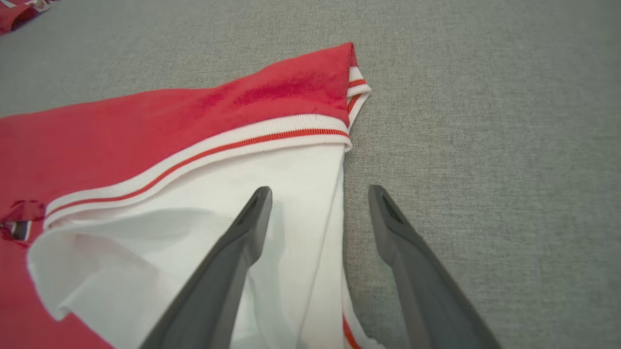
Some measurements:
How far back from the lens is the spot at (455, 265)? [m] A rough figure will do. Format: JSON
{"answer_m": 0.11}
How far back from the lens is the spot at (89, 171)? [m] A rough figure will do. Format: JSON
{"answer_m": 0.14}
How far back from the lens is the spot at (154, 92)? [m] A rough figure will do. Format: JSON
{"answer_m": 0.16}
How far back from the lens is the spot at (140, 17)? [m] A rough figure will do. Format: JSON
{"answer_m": 0.23}
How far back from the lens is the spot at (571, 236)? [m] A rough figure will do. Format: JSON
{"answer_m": 0.11}
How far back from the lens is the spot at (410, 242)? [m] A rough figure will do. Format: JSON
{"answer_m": 0.07}
